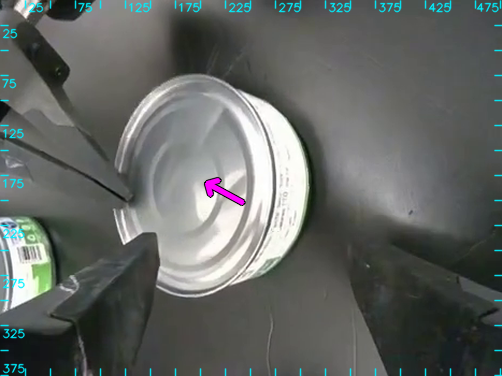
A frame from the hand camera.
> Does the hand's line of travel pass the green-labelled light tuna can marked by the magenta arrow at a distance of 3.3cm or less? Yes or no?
yes
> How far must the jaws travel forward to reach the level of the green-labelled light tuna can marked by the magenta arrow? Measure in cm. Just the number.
3
